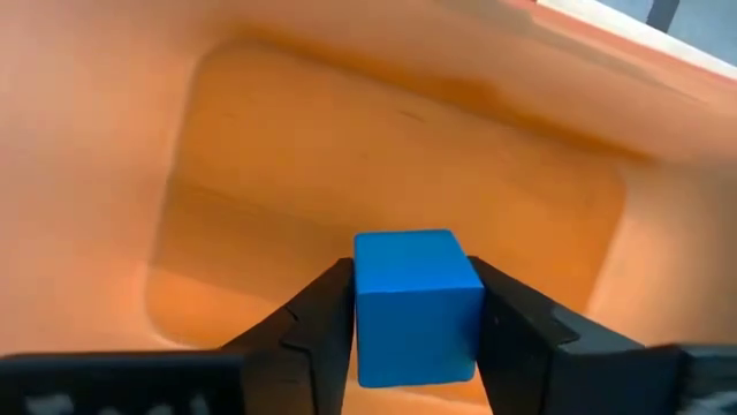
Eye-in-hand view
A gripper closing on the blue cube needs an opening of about 2.9 centimetres.
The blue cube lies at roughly 8.4 centimetres from the camera.
